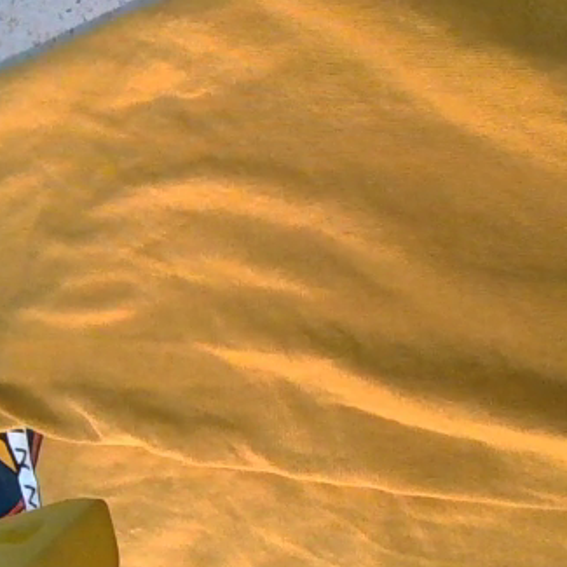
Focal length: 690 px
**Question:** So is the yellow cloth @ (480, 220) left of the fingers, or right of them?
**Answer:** Right.

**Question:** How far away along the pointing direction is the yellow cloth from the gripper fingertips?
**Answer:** 3.6 inches.

